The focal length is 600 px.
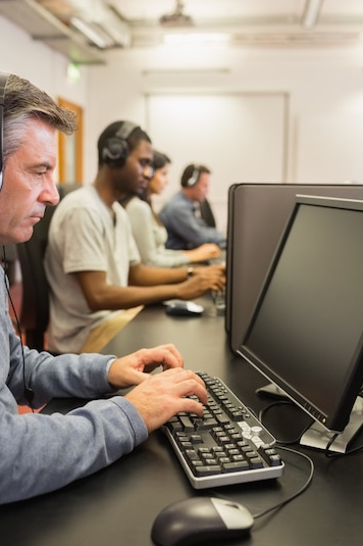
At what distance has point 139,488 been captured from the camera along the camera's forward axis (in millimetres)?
731

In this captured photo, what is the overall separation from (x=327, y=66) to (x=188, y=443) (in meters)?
6.97

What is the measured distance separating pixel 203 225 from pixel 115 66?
3.09m

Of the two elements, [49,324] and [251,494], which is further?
[49,324]

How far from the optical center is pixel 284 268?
1093mm

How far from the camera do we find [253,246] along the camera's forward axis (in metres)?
1.39

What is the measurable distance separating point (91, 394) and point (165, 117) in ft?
21.1

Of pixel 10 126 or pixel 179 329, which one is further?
pixel 179 329

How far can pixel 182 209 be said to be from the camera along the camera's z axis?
4529 mm

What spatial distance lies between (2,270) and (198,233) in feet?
11.1

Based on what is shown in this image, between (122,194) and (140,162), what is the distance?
14cm

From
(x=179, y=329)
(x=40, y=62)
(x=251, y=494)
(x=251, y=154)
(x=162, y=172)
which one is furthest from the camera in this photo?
(x=251, y=154)

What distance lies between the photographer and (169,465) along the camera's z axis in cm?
79

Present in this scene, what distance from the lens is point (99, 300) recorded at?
1.99 meters

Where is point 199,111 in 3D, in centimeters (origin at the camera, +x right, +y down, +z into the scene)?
(21, -192, 710)

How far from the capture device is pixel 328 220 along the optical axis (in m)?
0.98

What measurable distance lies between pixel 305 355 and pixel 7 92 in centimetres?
58

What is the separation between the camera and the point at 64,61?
260 inches

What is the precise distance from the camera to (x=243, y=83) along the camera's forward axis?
7104 mm

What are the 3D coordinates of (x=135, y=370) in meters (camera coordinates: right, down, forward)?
(-0.08, 0.17, 1.03)

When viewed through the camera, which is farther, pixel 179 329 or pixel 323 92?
pixel 323 92

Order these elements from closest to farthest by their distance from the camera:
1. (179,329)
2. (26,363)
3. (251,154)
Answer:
(26,363), (179,329), (251,154)

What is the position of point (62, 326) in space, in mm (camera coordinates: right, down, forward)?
(-424, 189, 2124)
